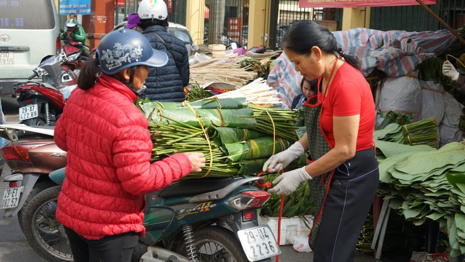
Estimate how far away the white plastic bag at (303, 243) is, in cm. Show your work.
Edge pixels: (292, 246), (309, 246)
Physical size ≈ 14.2 cm
Apparent size = 309 - 292 = 17 px
Focal length ≈ 600 px
Depth = focal length · physical size / apparent size = 600 · 14.2 / 17 = 501.2 cm
